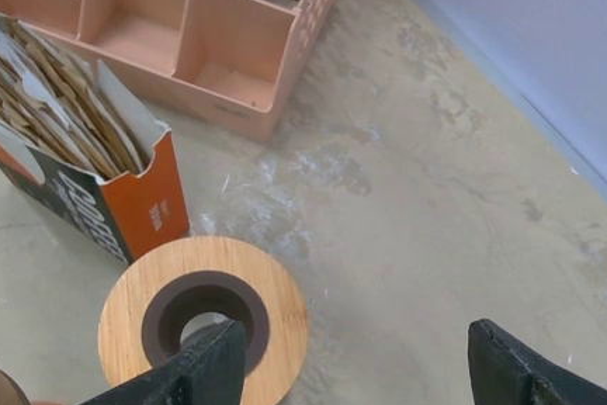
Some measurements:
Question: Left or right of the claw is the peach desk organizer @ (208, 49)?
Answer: Confirmed: left.

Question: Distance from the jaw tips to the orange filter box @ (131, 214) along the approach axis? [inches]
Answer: Something like 6 in.

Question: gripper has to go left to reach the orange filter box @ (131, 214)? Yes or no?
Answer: Yes.

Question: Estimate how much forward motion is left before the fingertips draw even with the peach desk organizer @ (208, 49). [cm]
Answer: The peach desk organizer @ (208, 49): 37 cm.

